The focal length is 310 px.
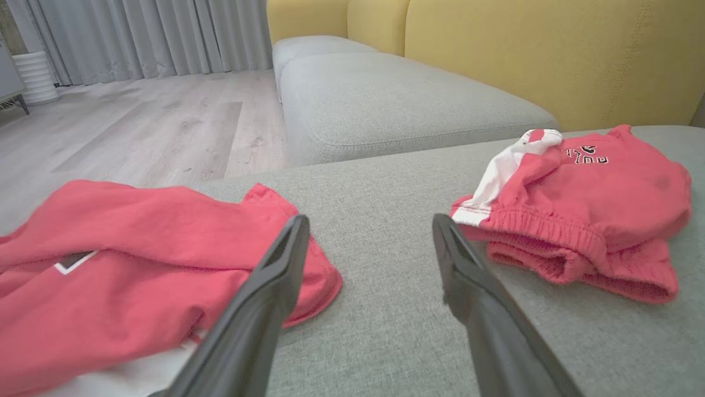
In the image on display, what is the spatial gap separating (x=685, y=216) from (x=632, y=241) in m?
0.08

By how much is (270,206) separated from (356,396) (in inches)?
6.21

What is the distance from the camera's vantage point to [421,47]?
1.35m

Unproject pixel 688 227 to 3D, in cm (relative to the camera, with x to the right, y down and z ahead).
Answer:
(27.5, 2.3, 22.6)

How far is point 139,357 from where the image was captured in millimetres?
147

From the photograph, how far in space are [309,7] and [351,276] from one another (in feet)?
8.96

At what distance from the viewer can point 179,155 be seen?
1.42 m

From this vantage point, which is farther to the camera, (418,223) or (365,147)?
(365,147)

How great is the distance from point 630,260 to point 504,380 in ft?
0.60

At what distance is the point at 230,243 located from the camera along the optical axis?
19.3 cm

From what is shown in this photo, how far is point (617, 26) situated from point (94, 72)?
12.947 feet

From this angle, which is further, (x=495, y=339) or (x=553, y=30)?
(x=553, y=30)

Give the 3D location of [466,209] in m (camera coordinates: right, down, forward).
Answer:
(0.077, 0.008, 0.206)

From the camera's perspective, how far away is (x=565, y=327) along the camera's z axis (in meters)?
0.17

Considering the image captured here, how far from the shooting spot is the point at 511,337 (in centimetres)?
5.9

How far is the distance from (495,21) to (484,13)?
0.231 ft

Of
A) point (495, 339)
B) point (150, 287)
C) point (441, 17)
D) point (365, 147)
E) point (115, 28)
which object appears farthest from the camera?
point (115, 28)

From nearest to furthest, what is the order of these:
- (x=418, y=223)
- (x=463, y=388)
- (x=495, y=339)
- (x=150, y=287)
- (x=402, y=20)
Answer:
(x=495, y=339) → (x=463, y=388) → (x=150, y=287) → (x=418, y=223) → (x=402, y=20)

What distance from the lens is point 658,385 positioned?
13.7 cm

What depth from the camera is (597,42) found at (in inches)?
23.11

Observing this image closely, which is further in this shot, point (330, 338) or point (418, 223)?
point (418, 223)

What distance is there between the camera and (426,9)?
4.130 ft

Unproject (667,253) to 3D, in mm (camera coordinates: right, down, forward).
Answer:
(191, 33, 170)
